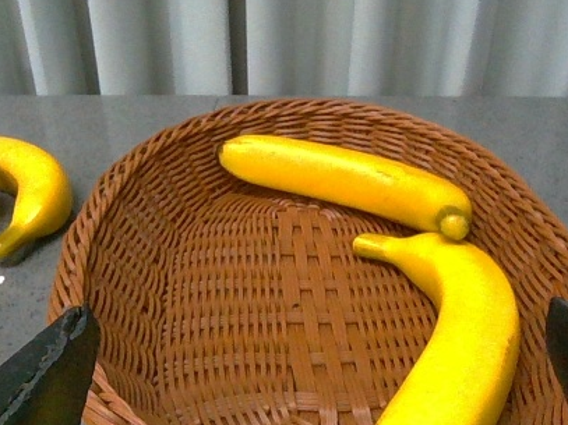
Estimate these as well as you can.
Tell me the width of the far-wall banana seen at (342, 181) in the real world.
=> 3.9 cm
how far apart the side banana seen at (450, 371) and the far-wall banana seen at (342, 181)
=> 17.0 cm
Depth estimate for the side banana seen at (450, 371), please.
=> 23.5 cm
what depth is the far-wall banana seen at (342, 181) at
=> 38.1 cm
